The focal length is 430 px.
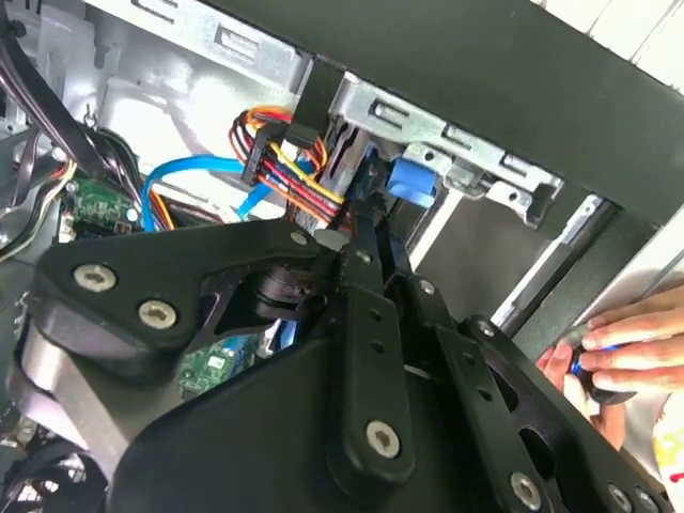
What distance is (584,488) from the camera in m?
0.08

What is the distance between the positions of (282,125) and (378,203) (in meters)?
0.05

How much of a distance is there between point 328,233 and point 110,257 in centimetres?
6.8

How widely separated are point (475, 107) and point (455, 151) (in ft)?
0.05

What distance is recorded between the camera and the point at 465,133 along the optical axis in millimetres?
130

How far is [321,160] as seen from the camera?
20.8 centimetres

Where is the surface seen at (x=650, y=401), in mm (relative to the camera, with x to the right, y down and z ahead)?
(419, 198, 565)

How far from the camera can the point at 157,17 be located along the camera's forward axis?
4.31 inches

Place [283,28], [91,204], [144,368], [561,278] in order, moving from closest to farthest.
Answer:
1. [144,368]
2. [283,28]
3. [561,278]
4. [91,204]

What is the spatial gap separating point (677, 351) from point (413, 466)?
382mm

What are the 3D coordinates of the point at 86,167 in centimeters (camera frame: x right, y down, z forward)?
(-11.3, -3.9, 18.6)

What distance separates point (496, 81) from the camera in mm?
120

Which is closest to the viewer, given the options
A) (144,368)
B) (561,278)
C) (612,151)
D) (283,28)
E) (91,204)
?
(144,368)

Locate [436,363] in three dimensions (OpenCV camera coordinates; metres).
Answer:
(0.022, 0.025, 0.096)

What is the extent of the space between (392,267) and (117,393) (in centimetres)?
9.0

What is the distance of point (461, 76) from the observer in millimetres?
119

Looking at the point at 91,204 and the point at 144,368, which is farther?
the point at 91,204

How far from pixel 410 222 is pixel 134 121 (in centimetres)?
22.1

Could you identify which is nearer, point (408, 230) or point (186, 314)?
point (186, 314)

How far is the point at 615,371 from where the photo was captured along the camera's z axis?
361mm

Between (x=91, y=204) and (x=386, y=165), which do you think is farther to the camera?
(x=91, y=204)

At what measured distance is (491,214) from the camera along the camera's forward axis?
0.23 metres

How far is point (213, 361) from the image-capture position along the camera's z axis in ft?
1.24
